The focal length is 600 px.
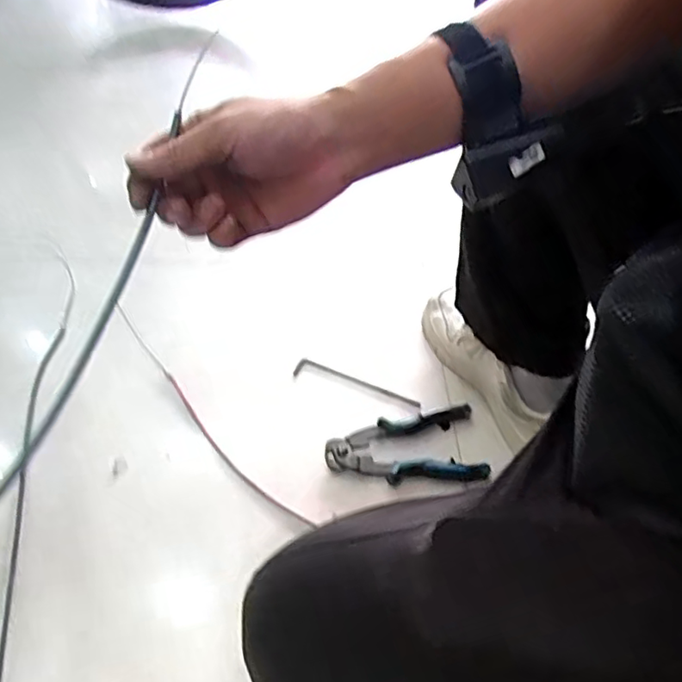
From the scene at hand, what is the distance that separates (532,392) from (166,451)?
0.41 m

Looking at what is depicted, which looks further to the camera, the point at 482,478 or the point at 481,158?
the point at 482,478

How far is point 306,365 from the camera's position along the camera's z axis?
0.78 meters

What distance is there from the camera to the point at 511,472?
0.41 m

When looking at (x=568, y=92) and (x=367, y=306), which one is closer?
(x=568, y=92)

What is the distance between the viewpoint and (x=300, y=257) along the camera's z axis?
702mm

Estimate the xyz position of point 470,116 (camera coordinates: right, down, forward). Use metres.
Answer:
(0.075, -0.130, 0.345)

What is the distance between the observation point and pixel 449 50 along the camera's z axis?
1.140ft

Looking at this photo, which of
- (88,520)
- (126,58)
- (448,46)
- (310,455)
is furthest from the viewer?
(126,58)

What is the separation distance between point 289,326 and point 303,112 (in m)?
0.46

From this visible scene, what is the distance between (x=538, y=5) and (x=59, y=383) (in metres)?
0.67

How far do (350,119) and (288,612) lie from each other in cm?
36.3

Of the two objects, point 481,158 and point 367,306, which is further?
point 367,306

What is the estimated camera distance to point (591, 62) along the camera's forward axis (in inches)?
13.93

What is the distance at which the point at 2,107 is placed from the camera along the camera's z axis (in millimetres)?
1148

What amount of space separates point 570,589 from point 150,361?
543 mm

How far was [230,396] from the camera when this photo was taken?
80.7 centimetres

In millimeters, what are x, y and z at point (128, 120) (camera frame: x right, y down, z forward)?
(-445, -463, 1251)

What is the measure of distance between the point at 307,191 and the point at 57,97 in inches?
40.14

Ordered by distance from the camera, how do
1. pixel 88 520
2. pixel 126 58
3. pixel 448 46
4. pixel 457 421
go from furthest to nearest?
pixel 126 58 → pixel 457 421 → pixel 88 520 → pixel 448 46

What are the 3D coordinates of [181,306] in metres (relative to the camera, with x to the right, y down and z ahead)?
(-0.190, -0.041, 0.710)

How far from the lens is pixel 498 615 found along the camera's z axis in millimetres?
356

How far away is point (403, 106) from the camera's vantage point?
1.166 feet
